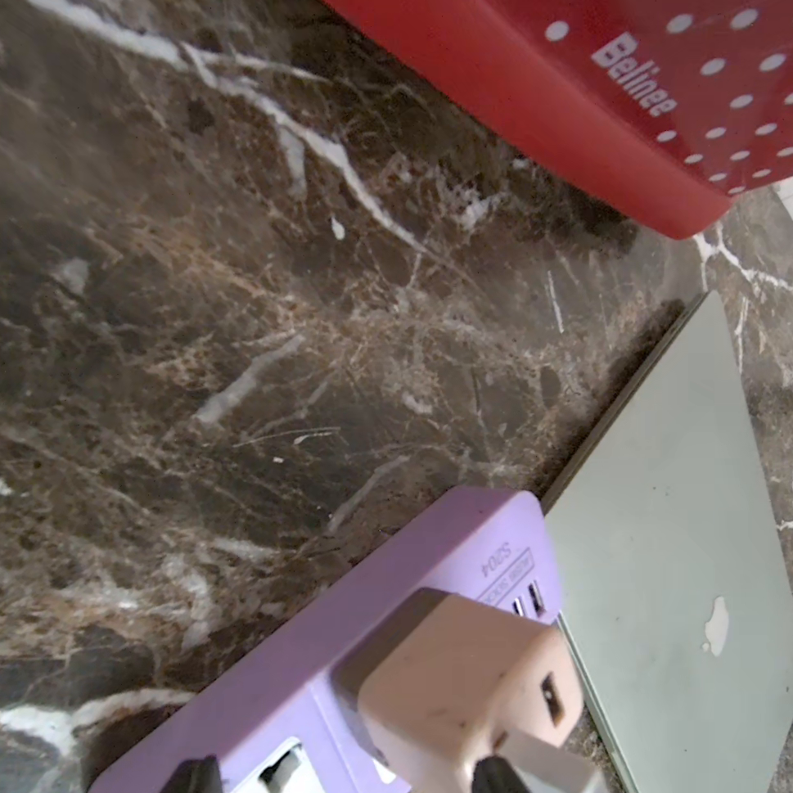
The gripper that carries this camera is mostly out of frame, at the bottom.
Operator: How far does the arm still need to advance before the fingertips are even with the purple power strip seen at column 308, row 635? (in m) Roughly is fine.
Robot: about 0.06 meters
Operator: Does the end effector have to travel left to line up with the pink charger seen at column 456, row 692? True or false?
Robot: false
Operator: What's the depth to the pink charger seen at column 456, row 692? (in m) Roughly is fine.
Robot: about 0.12 meters
